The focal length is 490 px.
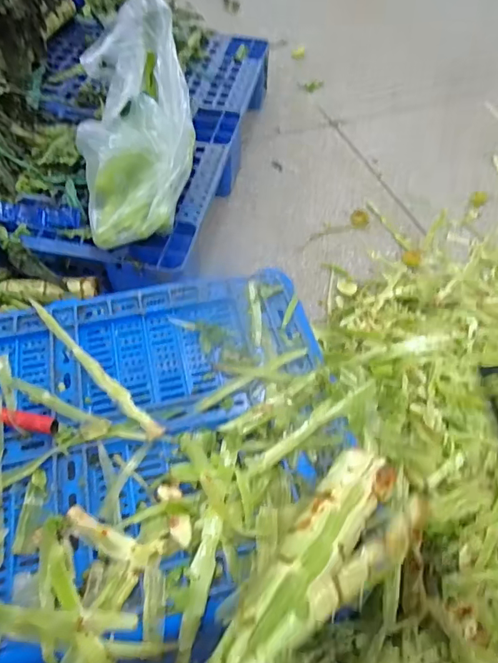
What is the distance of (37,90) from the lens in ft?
4.253

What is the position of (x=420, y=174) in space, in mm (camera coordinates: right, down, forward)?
(466, -428, 1361)

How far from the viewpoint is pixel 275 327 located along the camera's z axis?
59.0cm

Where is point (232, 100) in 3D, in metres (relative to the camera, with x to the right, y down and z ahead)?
(-0.044, -0.609, 1.309)

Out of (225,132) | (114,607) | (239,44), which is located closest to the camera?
(114,607)

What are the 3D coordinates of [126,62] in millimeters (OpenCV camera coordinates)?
(-263, -576, 1055)

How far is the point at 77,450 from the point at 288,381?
23.5 centimetres

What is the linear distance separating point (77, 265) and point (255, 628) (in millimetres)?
912

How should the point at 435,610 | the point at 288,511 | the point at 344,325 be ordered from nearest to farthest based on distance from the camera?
the point at 288,511, the point at 435,610, the point at 344,325

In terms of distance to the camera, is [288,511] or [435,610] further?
[435,610]

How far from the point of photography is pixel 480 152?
1476 millimetres

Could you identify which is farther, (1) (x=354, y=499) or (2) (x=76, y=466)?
(2) (x=76, y=466)

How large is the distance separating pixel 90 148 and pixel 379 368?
26.48 inches

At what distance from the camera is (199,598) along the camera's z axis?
0.415 metres

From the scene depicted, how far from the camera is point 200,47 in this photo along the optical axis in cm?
146.5

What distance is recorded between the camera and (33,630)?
38.9 centimetres

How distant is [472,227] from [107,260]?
2.969 ft

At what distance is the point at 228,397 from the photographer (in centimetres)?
53.3

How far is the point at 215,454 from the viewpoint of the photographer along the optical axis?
1.614ft

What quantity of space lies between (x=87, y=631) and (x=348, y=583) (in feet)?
0.719

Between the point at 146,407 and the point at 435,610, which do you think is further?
the point at 435,610

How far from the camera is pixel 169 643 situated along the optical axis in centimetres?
41.0

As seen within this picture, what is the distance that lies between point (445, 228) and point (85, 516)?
44.13 inches
